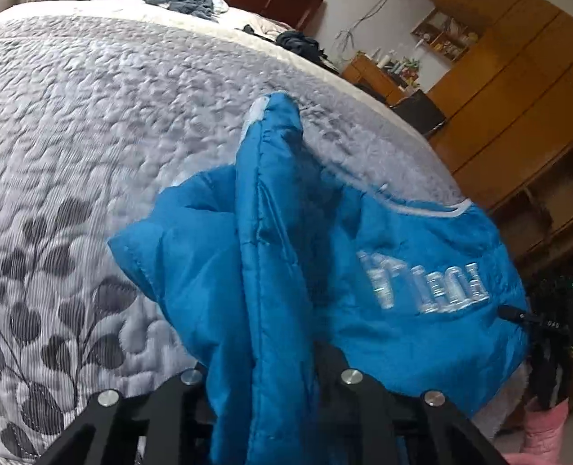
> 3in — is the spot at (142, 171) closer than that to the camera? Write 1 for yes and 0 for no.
0
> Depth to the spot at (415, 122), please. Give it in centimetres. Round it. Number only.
178
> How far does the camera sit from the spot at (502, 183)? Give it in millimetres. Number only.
1341
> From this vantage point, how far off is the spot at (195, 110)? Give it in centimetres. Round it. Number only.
26
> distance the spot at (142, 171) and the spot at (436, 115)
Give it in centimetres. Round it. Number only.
210
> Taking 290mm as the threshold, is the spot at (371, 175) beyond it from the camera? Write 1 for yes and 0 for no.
1
